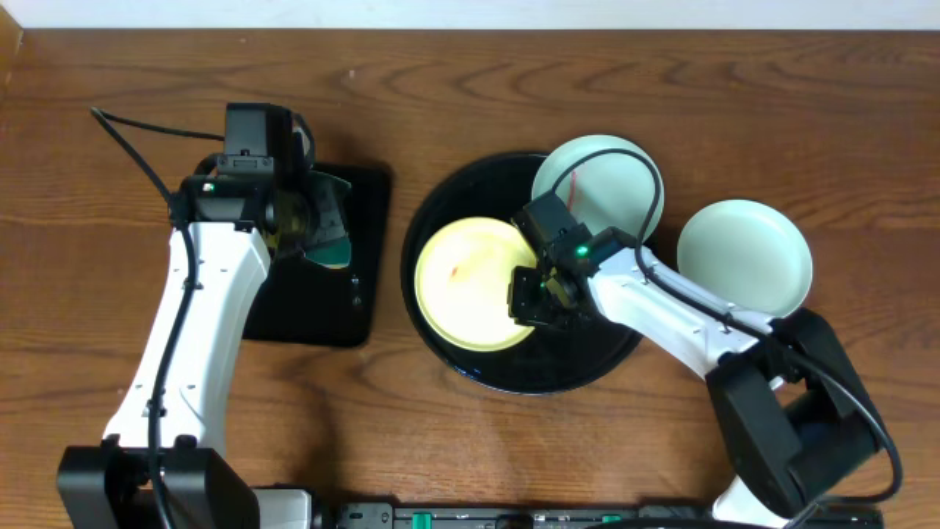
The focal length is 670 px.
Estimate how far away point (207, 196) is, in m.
0.53
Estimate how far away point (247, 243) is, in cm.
50.7
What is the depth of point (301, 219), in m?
0.66
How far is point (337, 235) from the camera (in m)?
0.71
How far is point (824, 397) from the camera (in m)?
0.48
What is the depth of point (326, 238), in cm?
70.9
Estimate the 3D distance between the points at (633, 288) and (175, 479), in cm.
38.1
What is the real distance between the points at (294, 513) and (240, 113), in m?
0.38
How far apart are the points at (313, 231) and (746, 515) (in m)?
0.50
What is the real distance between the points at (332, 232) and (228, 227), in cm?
20.1
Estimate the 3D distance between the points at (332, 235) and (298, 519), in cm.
28.5
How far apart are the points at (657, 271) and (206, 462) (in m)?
0.39
